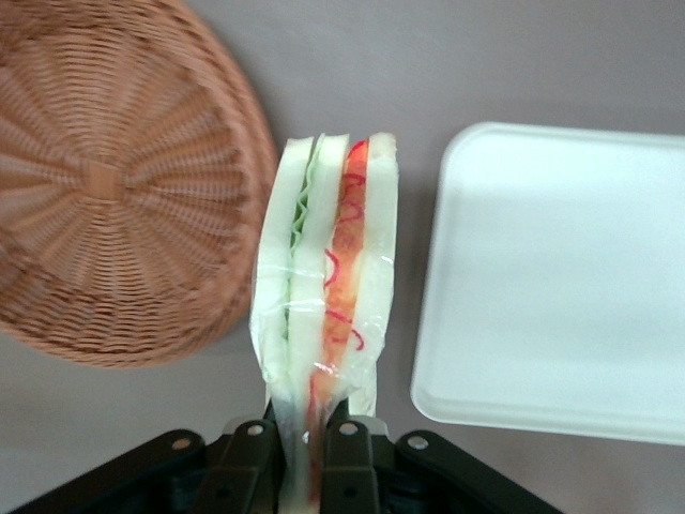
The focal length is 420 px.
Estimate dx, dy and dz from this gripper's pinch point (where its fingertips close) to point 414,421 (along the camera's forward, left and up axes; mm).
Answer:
(240, -80, -102)

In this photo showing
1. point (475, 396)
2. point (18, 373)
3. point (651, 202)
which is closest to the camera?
point (651, 202)

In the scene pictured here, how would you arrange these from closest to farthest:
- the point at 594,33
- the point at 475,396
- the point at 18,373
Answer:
the point at 594,33 → the point at 475,396 → the point at 18,373

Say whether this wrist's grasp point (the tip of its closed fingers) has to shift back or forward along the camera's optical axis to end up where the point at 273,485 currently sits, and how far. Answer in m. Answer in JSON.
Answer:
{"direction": "back", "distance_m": 0.050}

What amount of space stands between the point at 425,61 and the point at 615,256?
0.717 feet

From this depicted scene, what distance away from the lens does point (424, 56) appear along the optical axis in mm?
302

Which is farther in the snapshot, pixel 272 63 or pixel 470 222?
pixel 470 222

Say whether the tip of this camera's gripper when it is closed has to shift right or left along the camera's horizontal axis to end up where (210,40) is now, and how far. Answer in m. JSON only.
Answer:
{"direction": "left", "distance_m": 0.070}

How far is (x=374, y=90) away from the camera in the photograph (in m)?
0.31

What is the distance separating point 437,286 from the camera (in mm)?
354

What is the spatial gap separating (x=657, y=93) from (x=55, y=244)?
489 millimetres

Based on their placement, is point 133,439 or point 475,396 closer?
point 475,396

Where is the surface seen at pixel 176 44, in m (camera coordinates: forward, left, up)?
(0.273, 0.112, 0.145)

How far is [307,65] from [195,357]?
277mm

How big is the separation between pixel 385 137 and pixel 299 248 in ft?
0.20

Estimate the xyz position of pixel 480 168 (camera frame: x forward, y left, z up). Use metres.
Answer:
(0.321, -0.104, 0.073)

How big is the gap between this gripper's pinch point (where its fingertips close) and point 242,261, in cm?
18.3

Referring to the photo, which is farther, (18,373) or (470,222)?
(18,373)

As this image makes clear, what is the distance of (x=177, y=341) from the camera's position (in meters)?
0.33

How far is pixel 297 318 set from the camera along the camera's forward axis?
133mm

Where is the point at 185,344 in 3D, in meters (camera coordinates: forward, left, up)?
(0.327, 0.126, -0.065)

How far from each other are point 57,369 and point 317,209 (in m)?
0.40

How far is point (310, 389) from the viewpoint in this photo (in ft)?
0.41

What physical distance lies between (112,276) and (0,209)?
10.4 centimetres

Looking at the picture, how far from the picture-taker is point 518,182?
0.32 m

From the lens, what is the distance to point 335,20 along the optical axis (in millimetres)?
297

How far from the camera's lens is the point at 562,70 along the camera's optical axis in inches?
11.79
